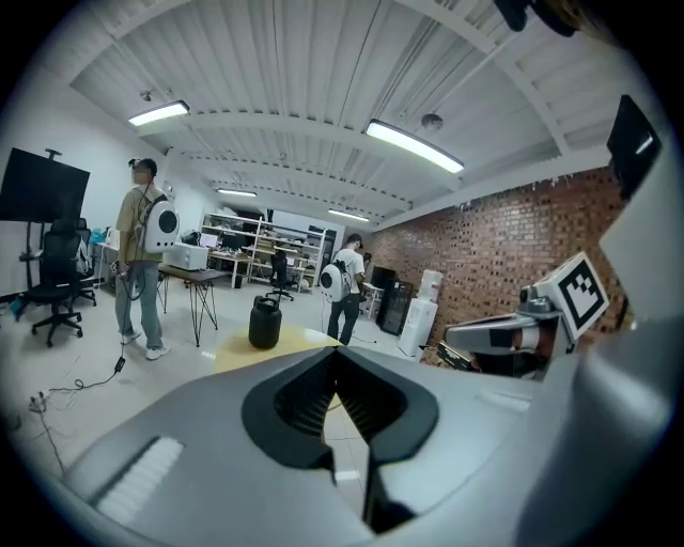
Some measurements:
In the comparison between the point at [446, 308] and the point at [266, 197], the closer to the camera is the point at [446, 308].
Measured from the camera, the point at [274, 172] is 3.18 metres away.
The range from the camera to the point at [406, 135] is 1.22 metres.
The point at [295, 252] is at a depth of 4.55 metres.
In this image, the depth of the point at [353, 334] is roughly 2.59 metres.
